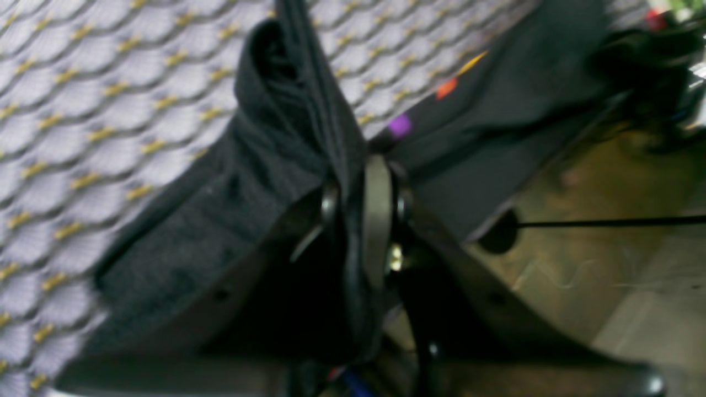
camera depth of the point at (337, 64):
22.0 cm
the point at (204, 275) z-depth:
14.8 cm
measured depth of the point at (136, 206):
17.5 cm
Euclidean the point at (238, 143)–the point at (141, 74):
8.3 cm
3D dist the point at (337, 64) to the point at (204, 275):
16.6 cm
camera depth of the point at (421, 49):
24.1 cm
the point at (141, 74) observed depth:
18.2 cm
